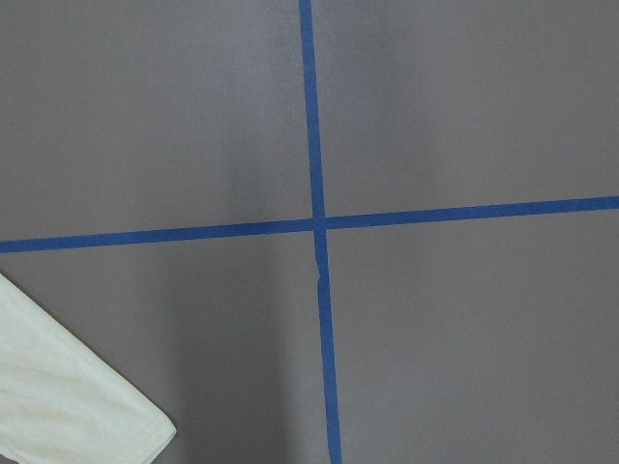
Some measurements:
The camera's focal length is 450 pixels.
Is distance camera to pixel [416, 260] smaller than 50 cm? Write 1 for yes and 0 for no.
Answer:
1
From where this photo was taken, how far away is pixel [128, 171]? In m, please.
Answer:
0.373 m.
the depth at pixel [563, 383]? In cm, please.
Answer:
34.5 cm.
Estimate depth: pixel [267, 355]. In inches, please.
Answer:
14.0 in.
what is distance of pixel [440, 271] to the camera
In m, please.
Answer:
0.355 m.
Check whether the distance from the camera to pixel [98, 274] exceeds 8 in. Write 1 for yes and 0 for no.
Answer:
1
